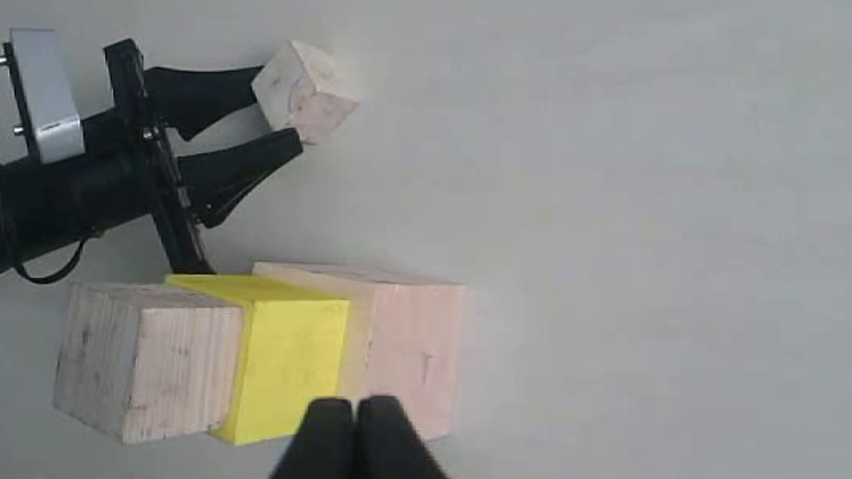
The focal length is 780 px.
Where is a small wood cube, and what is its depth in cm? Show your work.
Pixel: (147, 364)
Opposite edges: (62, 350), (233, 379)
Size in pixels = √((233 − 62)² + (379 − 350)²) = 173 px
Real size ≈ 7.0 cm
Depth = focal length × real size / size in pixels = 780 × 7.0 / 173 = 31.6 cm
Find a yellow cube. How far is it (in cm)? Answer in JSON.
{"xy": [292, 339], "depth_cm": 35.0}
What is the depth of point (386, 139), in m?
0.465
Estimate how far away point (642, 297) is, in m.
0.367
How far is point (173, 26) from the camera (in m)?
0.598
